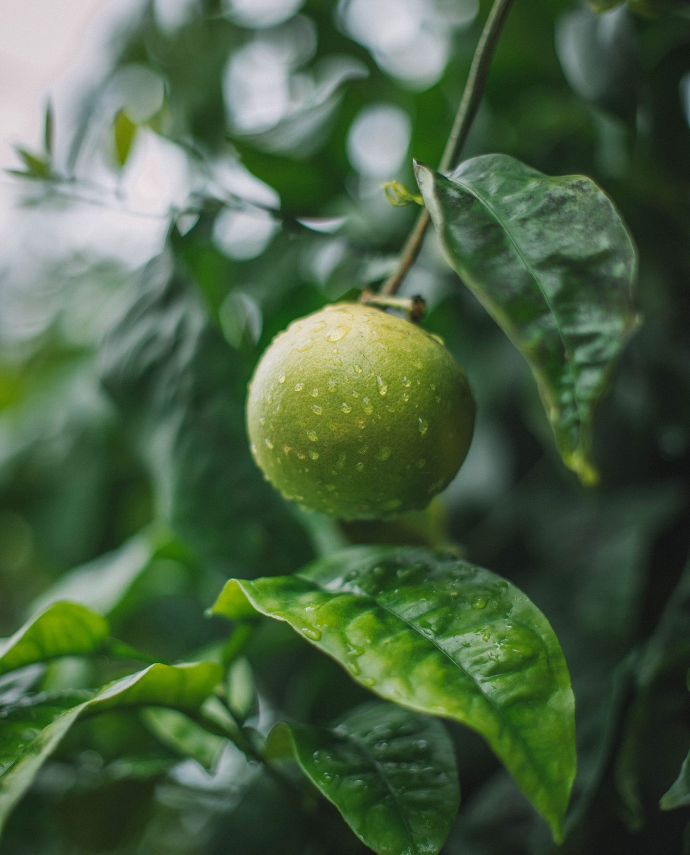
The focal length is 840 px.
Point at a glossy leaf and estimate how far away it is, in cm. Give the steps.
Location: (438, 651)
Endpoints: (233, 579), (572, 731)
Apparent span = sqrt((572 - 233)^2 + (731 - 579)^2) = 372 px
Real span ≈ 8.8 cm
Depth = focal length * real span / apparent span = 840 * 8.8 / 372 = 19.9 cm
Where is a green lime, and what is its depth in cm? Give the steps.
Location: (359, 414)
Endpoints: (250, 386), (471, 439)
Apparent span = sqrt((471 - 250)^2 + (439 - 386)^2) = 227 px
Real span ≈ 5.9 cm
Depth = focal length * real span / apparent span = 840 * 5.9 / 227 = 21.8 cm
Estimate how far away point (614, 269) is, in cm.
18.2
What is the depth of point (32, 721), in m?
0.227
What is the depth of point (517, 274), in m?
0.184
